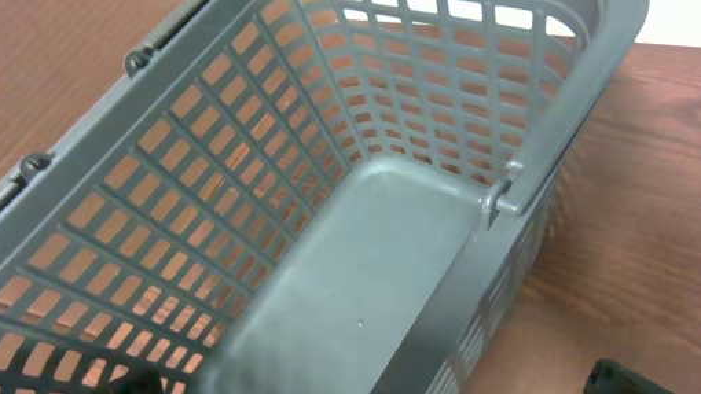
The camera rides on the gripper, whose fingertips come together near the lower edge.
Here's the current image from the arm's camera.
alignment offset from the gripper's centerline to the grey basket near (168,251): 17 cm to the left and 11 cm down.
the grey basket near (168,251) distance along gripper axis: 26 cm.
